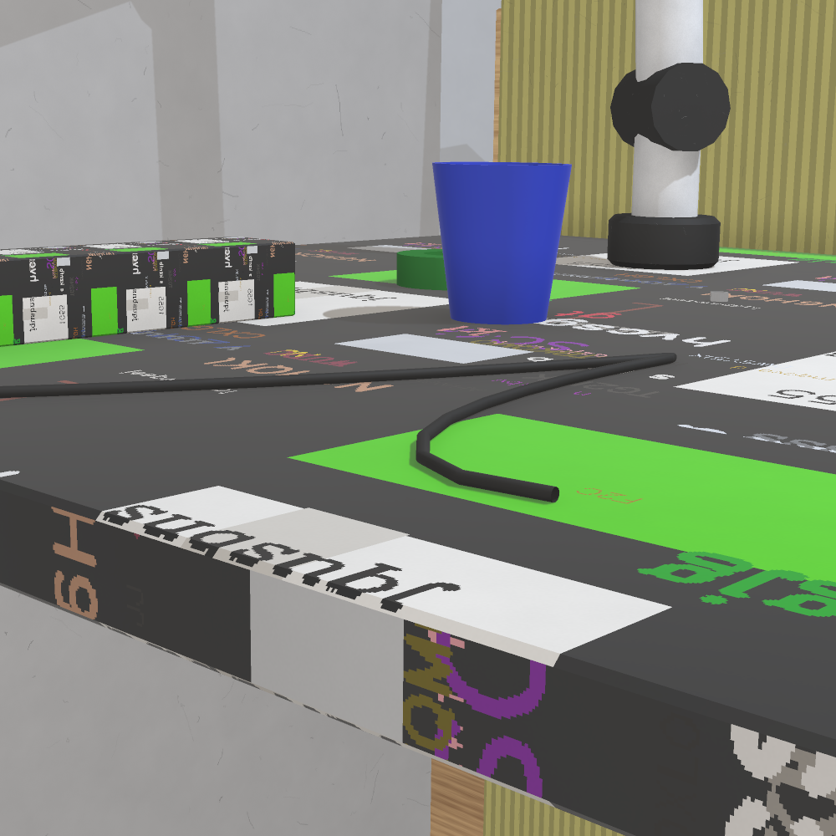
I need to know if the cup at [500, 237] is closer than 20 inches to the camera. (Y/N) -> N.
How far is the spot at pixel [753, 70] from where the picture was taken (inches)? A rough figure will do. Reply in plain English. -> About 46 inches from the camera.
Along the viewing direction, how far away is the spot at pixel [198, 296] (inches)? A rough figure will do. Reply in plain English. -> The depth is 27 inches.
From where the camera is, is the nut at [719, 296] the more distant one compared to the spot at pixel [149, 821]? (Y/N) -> N.
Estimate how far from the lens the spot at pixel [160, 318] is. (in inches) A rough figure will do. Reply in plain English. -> The camera is 26 inches from the spot at pixel [160, 318].
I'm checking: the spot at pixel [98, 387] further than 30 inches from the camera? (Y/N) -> N.
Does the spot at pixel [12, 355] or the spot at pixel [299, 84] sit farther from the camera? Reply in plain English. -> The spot at pixel [299, 84] is more distant.
